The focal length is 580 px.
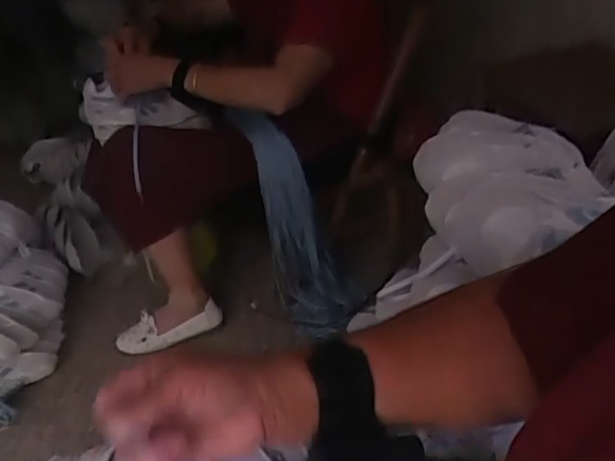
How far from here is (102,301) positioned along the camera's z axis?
1.358 meters

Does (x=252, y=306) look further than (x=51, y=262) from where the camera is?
No

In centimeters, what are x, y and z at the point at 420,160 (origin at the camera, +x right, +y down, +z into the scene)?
(14.2, -8.9, 77.4)

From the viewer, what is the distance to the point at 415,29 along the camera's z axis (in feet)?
3.517

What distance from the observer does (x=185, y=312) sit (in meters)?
1.226

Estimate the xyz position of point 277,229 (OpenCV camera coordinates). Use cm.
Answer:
(-6.0, -0.2, 116.6)

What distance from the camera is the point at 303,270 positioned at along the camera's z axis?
3.979ft

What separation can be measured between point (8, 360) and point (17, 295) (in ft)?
0.439

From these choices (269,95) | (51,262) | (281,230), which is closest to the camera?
(269,95)

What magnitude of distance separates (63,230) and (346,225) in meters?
0.700

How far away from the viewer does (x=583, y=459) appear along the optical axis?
0.241 meters

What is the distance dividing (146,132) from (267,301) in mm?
430

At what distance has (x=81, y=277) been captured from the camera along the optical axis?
135.8 cm

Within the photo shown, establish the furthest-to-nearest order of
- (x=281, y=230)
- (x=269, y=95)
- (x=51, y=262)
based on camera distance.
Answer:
(x=51, y=262) > (x=281, y=230) > (x=269, y=95)

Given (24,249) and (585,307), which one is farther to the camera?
(24,249)

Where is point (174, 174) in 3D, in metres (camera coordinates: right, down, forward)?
(-0.244, -0.104, 1.048)

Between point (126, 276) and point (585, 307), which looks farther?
point (126, 276)

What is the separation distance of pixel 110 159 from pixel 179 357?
43.4 centimetres

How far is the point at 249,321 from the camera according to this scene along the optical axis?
1.224m

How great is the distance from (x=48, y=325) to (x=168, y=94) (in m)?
0.562

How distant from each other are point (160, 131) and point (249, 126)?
17.5 cm

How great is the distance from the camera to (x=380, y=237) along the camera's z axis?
1286mm

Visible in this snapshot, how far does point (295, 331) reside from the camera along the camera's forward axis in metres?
1.216
